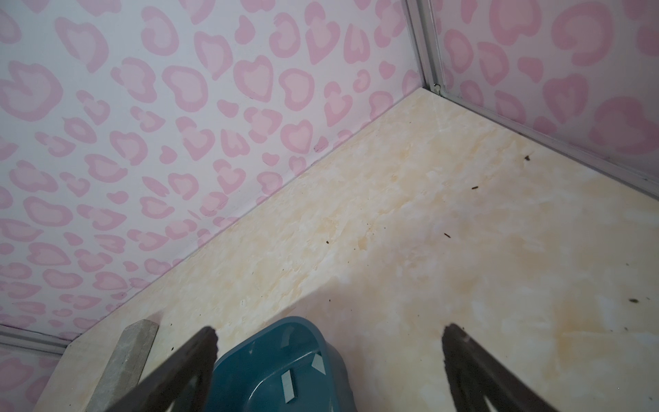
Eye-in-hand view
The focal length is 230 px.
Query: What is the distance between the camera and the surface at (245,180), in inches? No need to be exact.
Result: 21 inches
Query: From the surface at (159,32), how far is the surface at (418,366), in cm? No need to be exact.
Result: 54 centimetres
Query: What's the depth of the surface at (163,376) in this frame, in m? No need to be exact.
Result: 0.07 metres
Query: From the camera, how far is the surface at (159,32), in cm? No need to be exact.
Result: 36 centimetres
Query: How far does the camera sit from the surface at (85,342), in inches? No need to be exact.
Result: 23 inches
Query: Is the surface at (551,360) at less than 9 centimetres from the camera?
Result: nope
